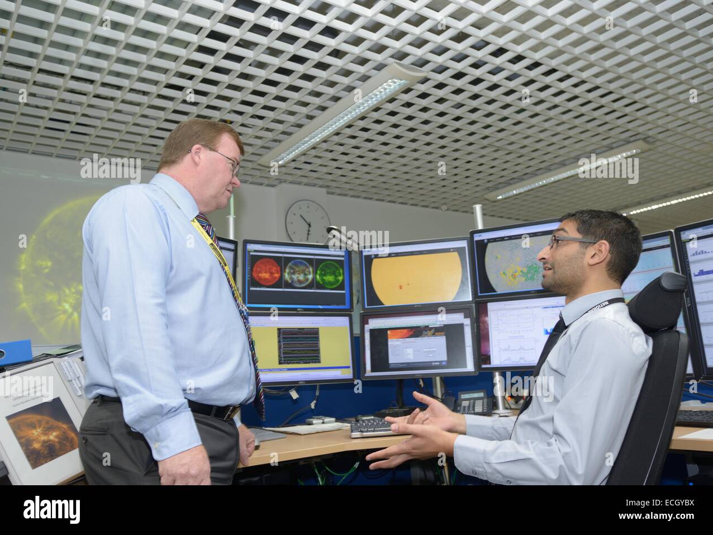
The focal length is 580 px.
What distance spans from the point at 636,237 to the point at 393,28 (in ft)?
8.66

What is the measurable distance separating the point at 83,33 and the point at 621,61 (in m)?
3.76

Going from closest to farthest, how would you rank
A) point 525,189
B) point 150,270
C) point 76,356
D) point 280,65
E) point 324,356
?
point 150,270 → point 76,356 → point 324,356 → point 280,65 → point 525,189

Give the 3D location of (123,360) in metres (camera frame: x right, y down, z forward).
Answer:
(-0.49, 0.20, 1.23)

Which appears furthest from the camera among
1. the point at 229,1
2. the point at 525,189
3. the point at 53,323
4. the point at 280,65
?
the point at 525,189

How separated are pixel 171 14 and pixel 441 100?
2.25 meters

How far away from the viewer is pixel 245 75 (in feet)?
14.0

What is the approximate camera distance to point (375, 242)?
2.73 m

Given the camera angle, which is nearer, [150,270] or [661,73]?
[150,270]

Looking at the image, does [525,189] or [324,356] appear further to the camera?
[525,189]

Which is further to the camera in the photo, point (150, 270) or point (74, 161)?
point (74, 161)

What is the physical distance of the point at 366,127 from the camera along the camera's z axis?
5.16 meters

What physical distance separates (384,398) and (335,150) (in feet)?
10.9

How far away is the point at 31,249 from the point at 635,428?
503 cm

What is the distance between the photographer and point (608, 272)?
156 cm

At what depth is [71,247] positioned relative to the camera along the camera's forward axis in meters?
5.14

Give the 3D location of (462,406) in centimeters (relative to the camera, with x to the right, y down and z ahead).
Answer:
(43, 57, 237)

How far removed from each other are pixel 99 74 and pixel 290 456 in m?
3.32

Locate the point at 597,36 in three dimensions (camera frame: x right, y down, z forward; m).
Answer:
(1.66, -1.59, 3.97)

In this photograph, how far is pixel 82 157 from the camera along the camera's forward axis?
5369 mm

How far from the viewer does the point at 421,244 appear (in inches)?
105

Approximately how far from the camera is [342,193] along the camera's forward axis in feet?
23.1

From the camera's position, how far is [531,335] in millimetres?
2433
